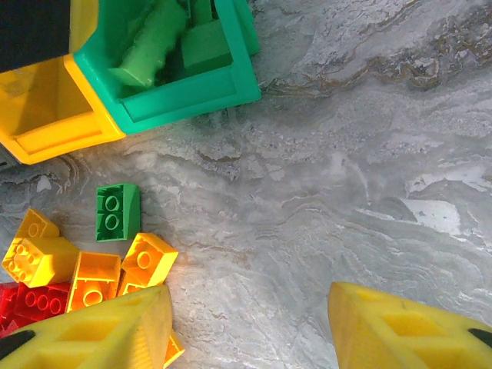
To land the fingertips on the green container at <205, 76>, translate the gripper 30 mm to the left, 51 mm up and 158 mm forward.
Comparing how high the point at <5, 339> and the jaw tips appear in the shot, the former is lower.
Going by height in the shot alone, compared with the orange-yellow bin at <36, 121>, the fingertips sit lower.
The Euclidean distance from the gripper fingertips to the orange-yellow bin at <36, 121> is 311 mm.
